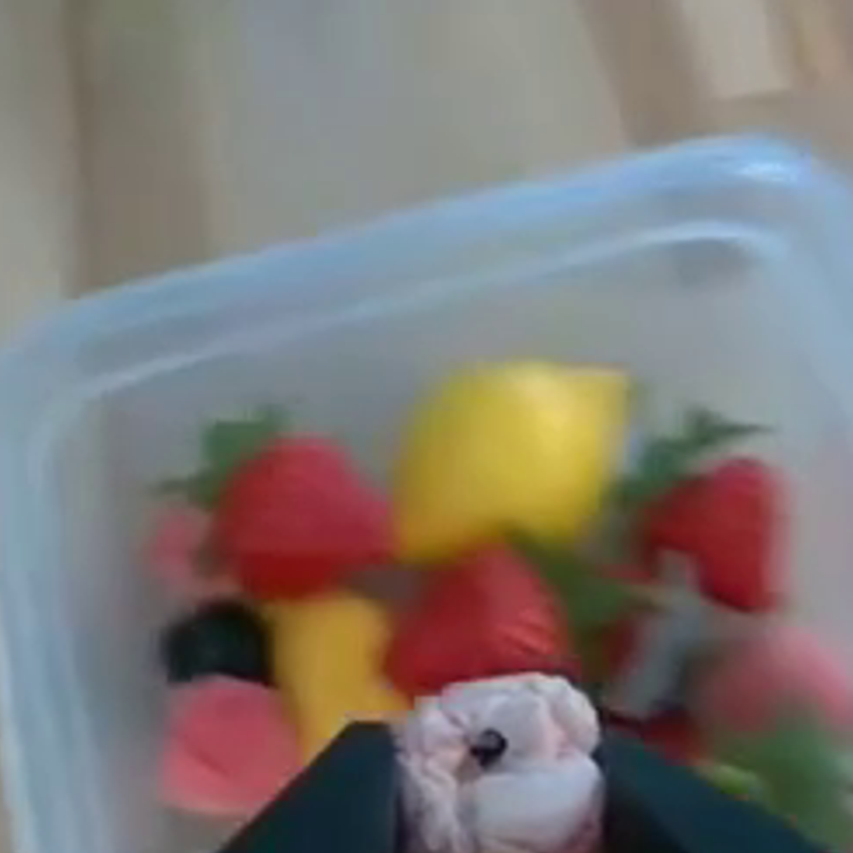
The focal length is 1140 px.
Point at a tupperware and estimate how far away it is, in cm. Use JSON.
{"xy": [47, 499], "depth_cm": 21.2}
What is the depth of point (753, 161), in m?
0.213
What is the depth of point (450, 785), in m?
0.096
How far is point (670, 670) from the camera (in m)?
0.210
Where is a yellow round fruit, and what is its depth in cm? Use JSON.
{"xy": [513, 447], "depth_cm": 22.4}
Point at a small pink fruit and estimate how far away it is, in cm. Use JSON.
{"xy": [499, 816], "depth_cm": 9.4}
